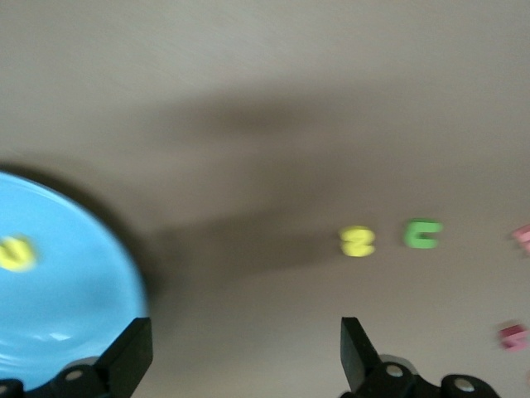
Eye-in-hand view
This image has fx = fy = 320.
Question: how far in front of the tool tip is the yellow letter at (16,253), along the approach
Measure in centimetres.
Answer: 6.5

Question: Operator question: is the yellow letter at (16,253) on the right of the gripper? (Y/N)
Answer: N

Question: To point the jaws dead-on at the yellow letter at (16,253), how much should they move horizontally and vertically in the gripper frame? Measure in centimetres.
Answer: left 17.0 / up 2.0

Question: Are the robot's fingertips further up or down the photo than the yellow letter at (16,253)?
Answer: down

